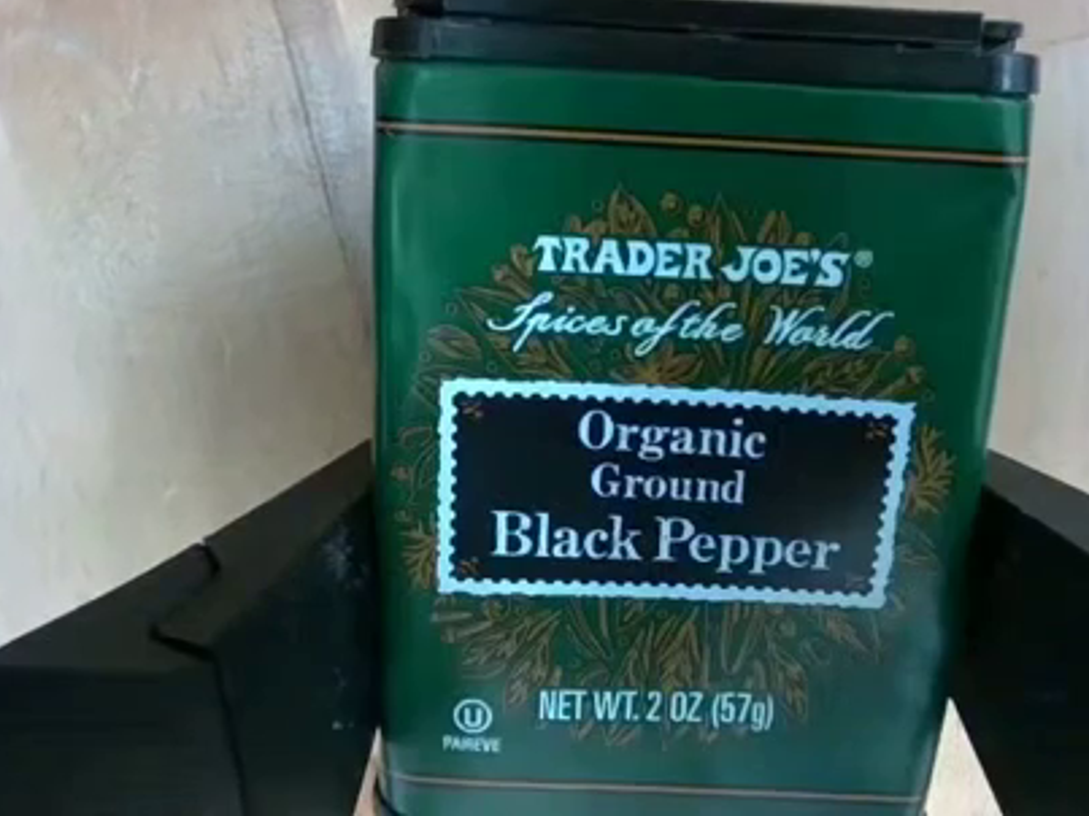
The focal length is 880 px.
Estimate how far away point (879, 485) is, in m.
0.079
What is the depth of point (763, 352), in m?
0.076
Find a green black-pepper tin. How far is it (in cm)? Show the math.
Location: (703, 182)
Opposite edges: (379, 401), (990, 401)
Apparent size = 990 - 379 = 611 px
Actual size ≈ 5.4 cm
Distance = focal length · actual size / apparent size = 880 · 5.4 / 611 = 7.8 cm
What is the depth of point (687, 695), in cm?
8.3
